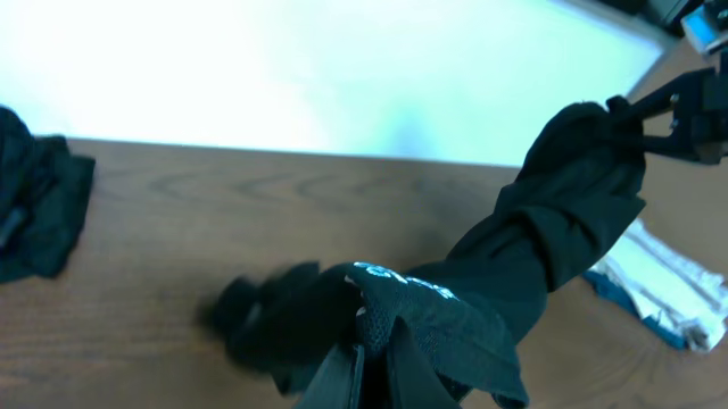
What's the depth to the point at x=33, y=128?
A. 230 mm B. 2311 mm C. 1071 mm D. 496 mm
D.
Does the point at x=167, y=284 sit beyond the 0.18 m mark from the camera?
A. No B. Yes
B.
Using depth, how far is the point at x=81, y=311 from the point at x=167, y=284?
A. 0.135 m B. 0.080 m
B.
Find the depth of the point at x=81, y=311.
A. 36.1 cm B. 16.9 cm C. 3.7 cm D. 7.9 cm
A.
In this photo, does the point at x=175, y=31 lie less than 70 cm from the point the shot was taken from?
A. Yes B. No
A.
